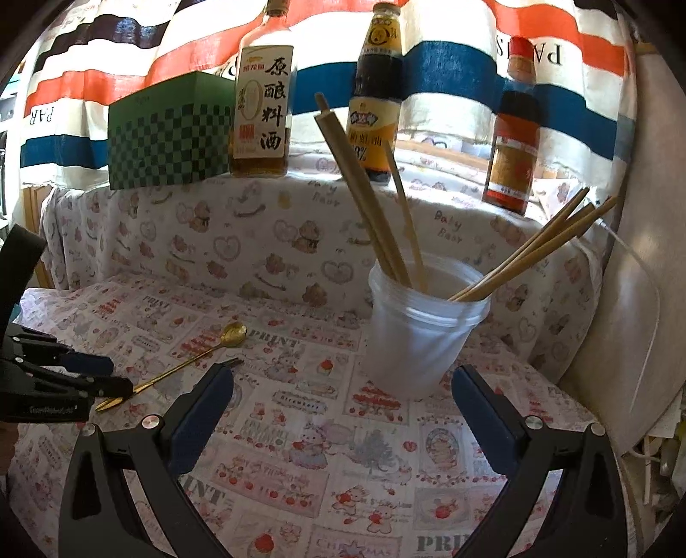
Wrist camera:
**Question:** Can you tell me which is farther away, point (302, 407) or point (540, 184)?
A: point (302, 407)
B: point (540, 184)
**Answer:** B

**Question:** Give me the depth of point (324, 203).
A: 6.0 in
B: 10.0 in
**Answer:** B

**Question:** How much distance separates the camera from point (492, 416)?
A: 1.6 in
B: 2.7 in
C: 4.5 in
**Answer:** B

**Question:** What's the camera's distance to point (306, 79)?
A: 9.5 in
B: 4.5 in
**Answer:** A

**Question:** Looking at this photo, is point (455, 286) or point (184, 251) farther from where the picture was taken?
A: point (184, 251)
B: point (455, 286)
**Answer:** A

**Question:** Between point (324, 203) and point (455, 286), how far is it?
A: 3.4 in
B: 5.9 in
**Answer:** B

